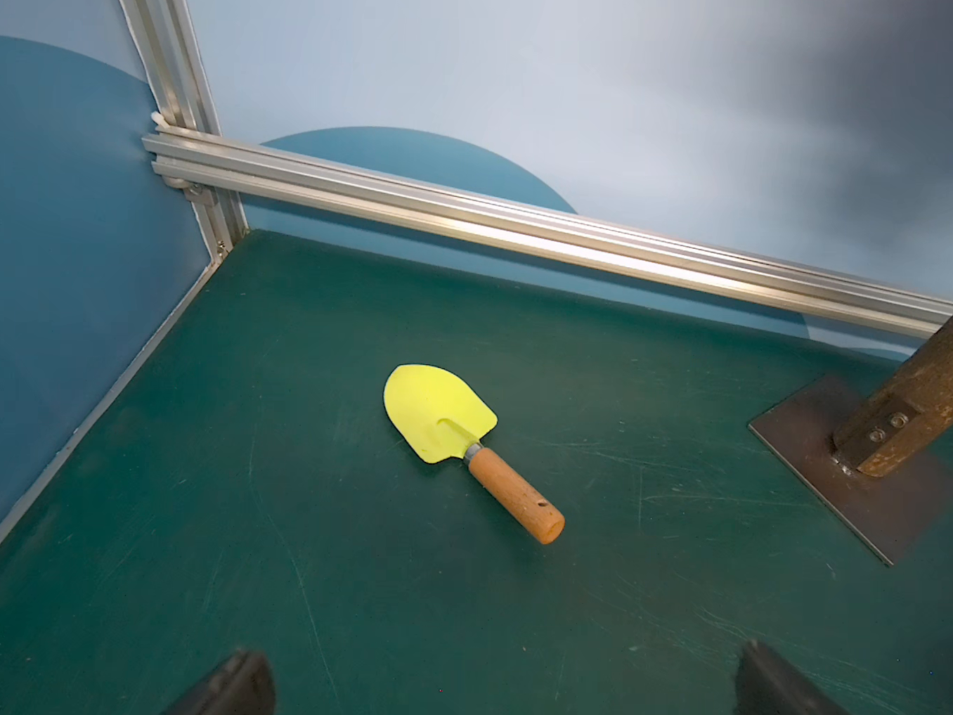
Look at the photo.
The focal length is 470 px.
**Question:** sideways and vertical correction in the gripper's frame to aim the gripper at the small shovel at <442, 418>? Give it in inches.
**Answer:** 1.9in to the left, 4.1in down

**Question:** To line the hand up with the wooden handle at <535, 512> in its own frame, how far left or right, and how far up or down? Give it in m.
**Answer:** 0.022m to the right, 0.120m down

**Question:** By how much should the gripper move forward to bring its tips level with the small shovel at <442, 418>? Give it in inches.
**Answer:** Approx. 10.2in

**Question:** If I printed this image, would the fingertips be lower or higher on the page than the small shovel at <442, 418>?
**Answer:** Lower

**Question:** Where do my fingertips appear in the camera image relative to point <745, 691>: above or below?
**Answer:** Above

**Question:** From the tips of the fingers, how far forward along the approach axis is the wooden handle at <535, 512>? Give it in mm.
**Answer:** Approx. 175mm

